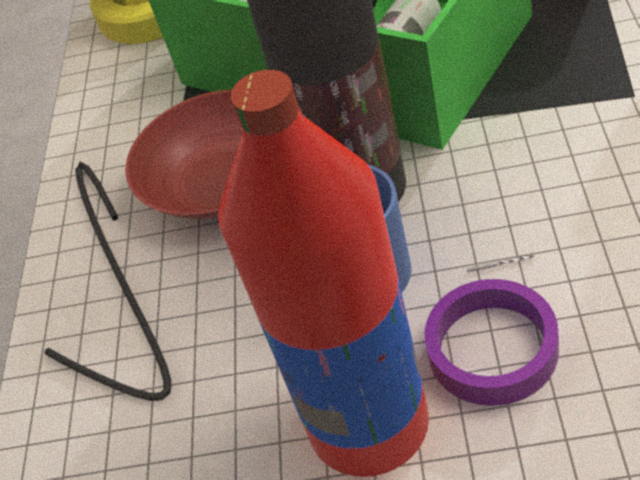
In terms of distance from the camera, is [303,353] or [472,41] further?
[472,41]

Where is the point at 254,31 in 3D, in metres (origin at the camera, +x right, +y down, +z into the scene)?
(-0.059, -0.188, 0.869)

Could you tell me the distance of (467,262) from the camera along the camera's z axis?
76.6 centimetres

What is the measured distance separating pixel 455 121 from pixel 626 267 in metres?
0.213

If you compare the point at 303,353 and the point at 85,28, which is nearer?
the point at 303,353

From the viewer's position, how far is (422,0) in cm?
92.7

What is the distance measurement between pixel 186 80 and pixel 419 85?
285 mm

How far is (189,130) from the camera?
91.3 centimetres

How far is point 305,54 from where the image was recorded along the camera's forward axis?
68.4 cm

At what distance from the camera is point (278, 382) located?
72.7cm

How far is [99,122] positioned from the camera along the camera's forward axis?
0.981m

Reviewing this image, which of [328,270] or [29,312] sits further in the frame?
[29,312]

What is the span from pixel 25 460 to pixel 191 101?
36.3 cm

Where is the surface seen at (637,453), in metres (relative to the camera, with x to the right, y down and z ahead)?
(0.209, 0.140, 0.633)

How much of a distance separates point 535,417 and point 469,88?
1.081ft

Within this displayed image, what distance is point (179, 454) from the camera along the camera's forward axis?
704 millimetres

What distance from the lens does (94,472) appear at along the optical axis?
70.8cm
